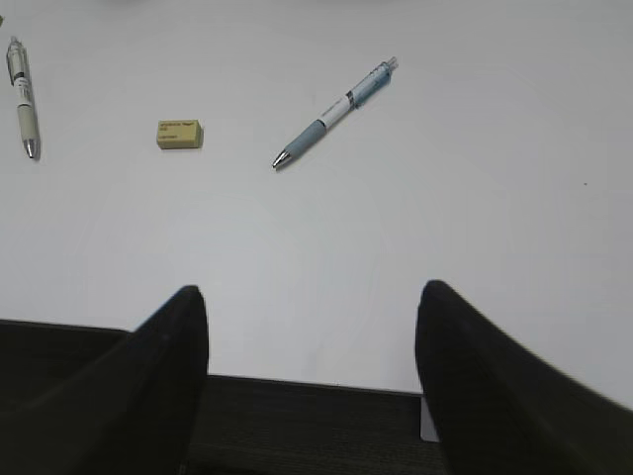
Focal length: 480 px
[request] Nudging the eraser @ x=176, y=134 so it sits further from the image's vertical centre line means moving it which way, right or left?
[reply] Left.
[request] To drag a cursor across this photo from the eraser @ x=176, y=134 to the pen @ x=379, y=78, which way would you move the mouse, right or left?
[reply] Right.
